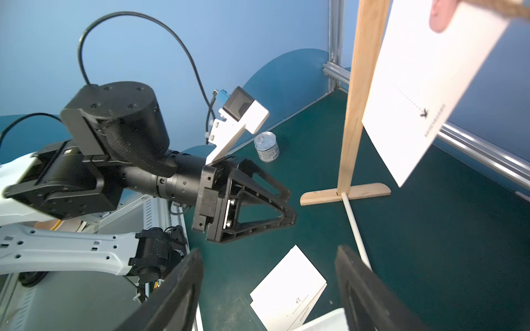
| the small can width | 70 mm |
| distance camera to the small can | 585 mm |
